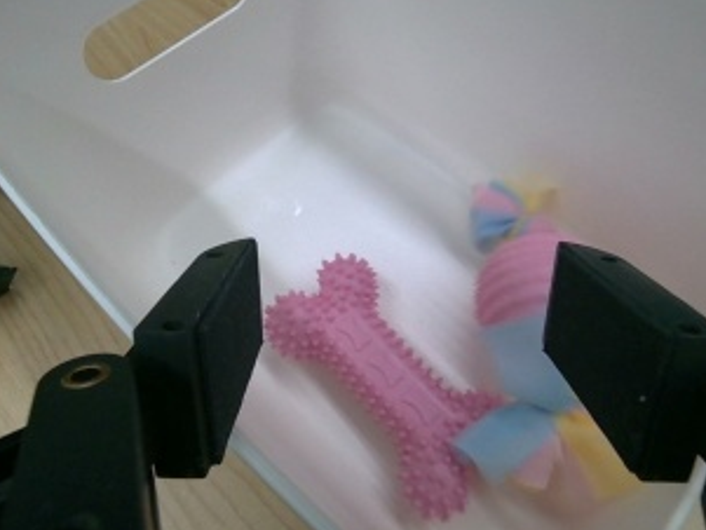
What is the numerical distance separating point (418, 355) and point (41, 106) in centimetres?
18.8

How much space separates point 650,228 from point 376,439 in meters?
0.147

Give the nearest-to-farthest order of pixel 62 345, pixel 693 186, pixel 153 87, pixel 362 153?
1. pixel 693 186
2. pixel 153 87
3. pixel 62 345
4. pixel 362 153

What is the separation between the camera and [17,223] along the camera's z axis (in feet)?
0.958

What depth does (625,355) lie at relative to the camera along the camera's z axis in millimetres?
76

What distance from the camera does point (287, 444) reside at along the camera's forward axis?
228 mm

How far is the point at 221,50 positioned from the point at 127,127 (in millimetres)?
57

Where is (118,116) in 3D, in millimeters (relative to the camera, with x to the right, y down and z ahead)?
(-103, -66, 225)

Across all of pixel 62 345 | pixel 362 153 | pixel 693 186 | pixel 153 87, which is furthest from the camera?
pixel 362 153

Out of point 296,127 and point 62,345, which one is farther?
point 296,127

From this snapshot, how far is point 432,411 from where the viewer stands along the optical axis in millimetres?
202

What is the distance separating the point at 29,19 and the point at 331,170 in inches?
6.18

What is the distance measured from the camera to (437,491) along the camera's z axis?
0.191m

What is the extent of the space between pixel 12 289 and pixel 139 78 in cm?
13.9

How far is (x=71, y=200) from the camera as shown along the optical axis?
0.713 feet

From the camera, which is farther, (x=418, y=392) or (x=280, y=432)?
(x=280, y=432)

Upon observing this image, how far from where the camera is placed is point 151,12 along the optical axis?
36.8 cm

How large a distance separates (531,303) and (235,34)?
18.2cm

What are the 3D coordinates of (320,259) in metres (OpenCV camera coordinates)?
(-0.017, -0.003, 0.268)

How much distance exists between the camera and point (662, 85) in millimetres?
177

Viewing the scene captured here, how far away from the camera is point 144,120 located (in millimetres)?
236

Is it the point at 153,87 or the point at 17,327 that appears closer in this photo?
the point at 153,87

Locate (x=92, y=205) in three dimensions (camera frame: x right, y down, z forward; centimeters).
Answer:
(-11.7, -2.7, 23.0)
